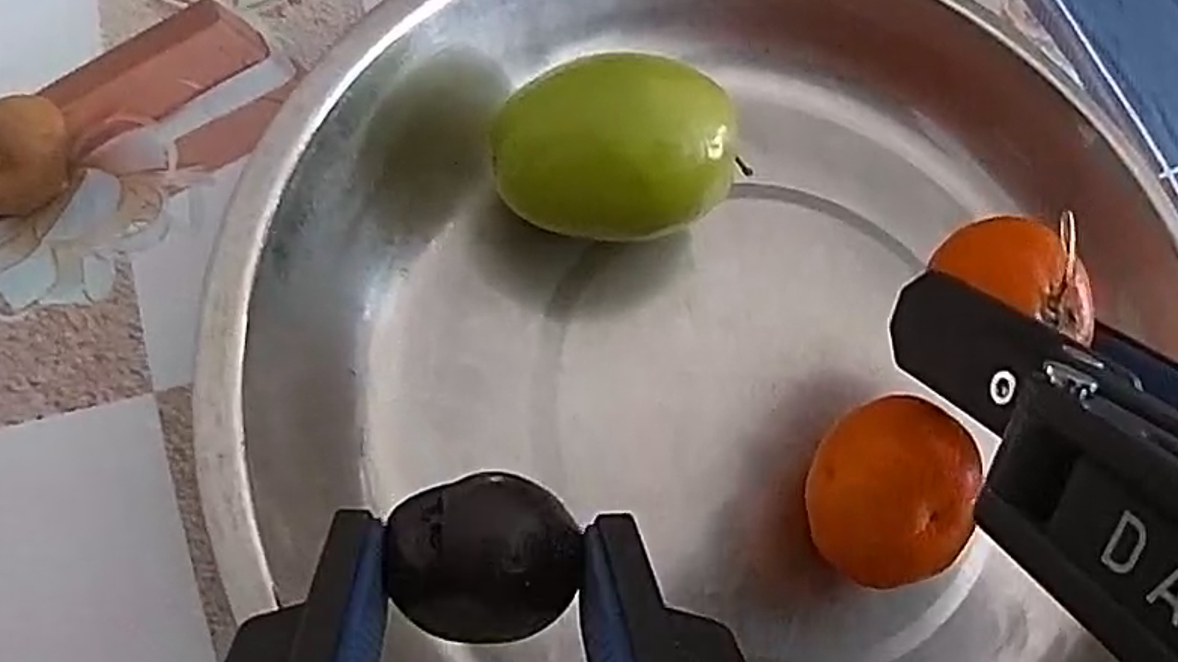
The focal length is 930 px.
Toward the dark plum @ (477, 554), the green fruit @ (611, 148) must move in the image in this vertical direction: down.
Distance to the camera of the green fruit @ (611, 148), compared with the dark plum @ (477, 554): farther.
